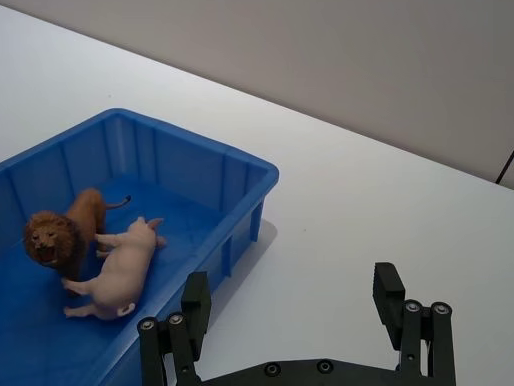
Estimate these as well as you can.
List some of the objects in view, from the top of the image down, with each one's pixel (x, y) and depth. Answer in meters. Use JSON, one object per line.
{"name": "brown lion figurine", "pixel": [58, 242], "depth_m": 0.252}
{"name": "pink pig figurine", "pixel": [115, 292], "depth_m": 0.268}

